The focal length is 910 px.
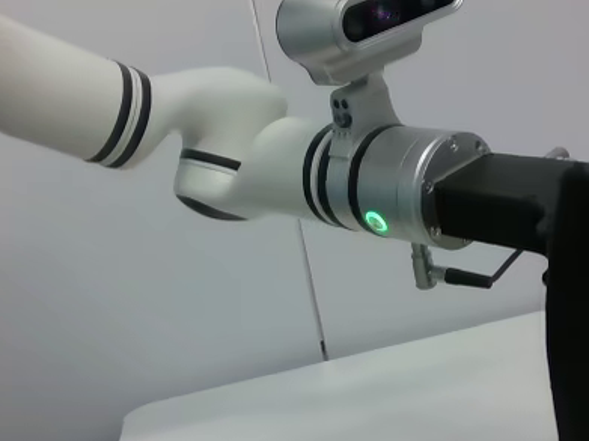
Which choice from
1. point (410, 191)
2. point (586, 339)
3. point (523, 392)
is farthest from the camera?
point (523, 392)

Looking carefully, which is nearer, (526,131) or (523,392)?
(523,392)

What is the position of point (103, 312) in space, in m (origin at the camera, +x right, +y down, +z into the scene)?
(-0.174, 0.084, 0.834)

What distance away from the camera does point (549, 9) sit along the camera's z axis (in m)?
0.856

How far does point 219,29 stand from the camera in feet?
2.692

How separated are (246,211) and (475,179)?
163 mm

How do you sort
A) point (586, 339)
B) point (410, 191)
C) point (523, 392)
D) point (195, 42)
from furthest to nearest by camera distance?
1. point (195, 42)
2. point (523, 392)
3. point (410, 191)
4. point (586, 339)

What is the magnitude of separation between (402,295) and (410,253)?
41 millimetres

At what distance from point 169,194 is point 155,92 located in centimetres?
31.6

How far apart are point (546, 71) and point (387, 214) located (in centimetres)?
46.8

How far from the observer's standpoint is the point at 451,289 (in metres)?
0.877

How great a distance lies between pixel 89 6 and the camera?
805mm

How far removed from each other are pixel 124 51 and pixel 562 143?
16.40 inches

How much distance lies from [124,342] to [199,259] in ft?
0.338

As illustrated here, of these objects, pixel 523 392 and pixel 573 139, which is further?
pixel 573 139

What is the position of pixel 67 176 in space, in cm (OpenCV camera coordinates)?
(-20.1, -3.8, 81.7)

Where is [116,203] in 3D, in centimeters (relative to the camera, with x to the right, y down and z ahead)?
(-16.0, -1.5, 82.5)

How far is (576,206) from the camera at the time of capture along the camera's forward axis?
313 millimetres

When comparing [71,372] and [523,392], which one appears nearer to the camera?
[523,392]

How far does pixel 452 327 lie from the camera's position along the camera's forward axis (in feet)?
2.883

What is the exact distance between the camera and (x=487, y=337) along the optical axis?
2.701 feet

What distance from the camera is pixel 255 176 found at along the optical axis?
1.715ft

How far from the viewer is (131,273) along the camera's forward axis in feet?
2.735
